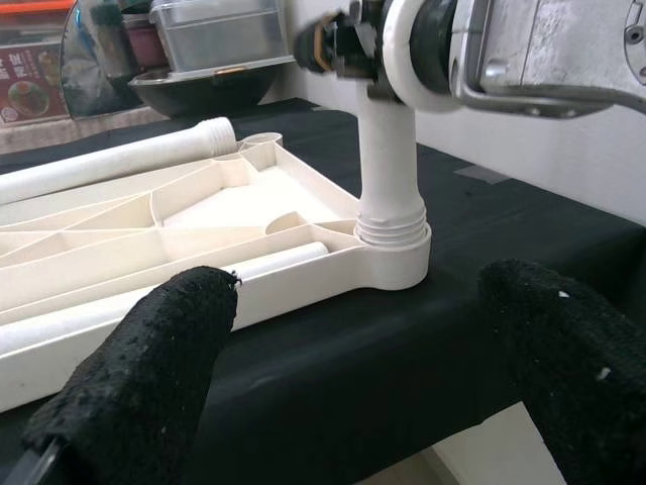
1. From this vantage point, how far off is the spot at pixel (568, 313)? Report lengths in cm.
7.2 centimeters
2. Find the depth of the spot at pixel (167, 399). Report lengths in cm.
6.5 centimeters
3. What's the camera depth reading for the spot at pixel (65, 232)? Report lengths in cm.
35.6 centimeters
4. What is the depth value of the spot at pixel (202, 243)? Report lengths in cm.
34.2 centimeters
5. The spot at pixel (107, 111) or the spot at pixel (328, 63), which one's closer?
The spot at pixel (328, 63)
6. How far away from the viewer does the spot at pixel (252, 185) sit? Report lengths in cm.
49.6 centimeters
